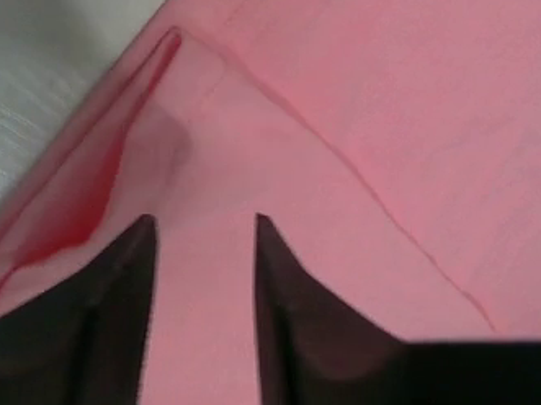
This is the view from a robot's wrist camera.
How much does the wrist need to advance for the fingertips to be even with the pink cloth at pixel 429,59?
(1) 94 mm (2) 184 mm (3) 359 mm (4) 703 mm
(1)
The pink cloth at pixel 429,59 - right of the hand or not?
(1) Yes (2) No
(1)
